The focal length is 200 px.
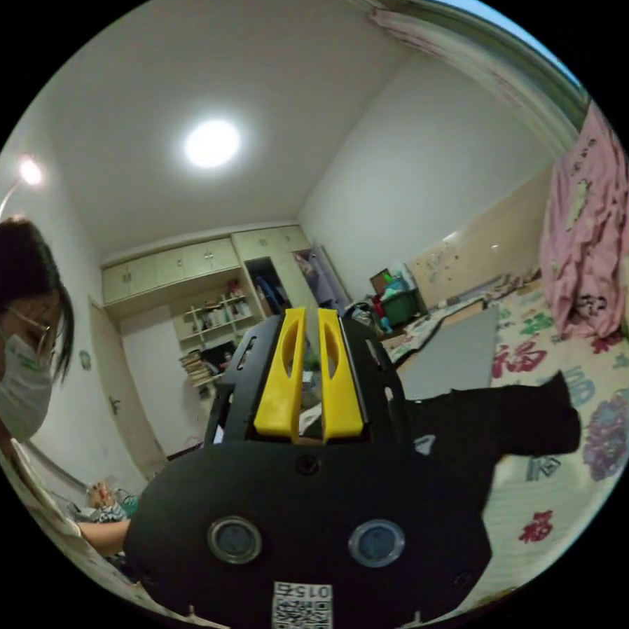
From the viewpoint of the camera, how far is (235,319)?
3140 mm

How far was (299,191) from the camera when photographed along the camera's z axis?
311.8 cm

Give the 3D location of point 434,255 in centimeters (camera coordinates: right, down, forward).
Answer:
(139.5, -67.8, 198.4)

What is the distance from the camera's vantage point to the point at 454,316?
1423 millimetres

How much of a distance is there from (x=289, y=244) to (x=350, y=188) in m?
1.470

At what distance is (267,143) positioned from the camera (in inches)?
77.48

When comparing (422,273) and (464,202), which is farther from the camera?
(422,273)

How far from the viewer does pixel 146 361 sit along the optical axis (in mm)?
2384

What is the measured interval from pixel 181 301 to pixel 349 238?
3.003 m

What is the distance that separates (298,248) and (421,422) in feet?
11.512

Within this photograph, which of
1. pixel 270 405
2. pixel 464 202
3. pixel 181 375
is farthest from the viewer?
pixel 181 375

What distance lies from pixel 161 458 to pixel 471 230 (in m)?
4.909

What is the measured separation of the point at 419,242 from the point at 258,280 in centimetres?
245.9

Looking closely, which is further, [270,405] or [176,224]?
[176,224]

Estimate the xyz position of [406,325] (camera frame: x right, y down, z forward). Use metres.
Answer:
(1.039, 0.122, 2.084)

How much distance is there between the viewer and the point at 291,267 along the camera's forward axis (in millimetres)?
3345

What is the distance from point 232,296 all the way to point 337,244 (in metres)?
2.023

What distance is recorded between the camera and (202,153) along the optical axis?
65.48 inches

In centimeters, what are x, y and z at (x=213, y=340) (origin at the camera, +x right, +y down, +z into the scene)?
(-165.1, 43.4, 297.2)

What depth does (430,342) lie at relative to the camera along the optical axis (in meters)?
1.194

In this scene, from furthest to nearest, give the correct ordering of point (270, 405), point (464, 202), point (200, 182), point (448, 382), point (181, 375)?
point (181, 375)
point (200, 182)
point (464, 202)
point (448, 382)
point (270, 405)

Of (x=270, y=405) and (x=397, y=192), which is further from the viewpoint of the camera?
(x=397, y=192)

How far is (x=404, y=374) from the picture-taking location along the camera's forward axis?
923 mm
